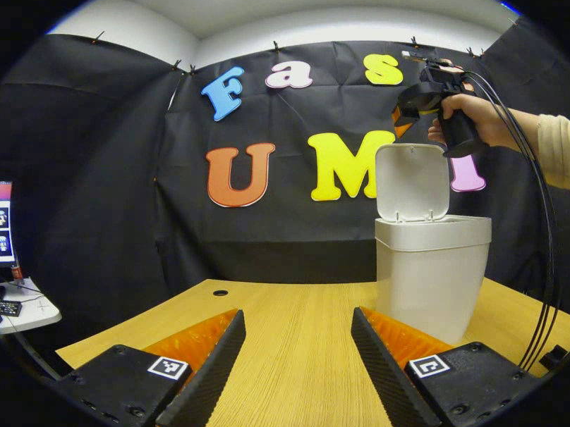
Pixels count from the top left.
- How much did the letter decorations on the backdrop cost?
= I can't tell what the letters cost from this photo.
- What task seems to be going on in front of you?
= Opening a bin's lid with a gripper
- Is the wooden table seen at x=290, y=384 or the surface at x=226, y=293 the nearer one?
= wooden table seen at x=290, y=384
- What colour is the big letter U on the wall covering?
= Orange
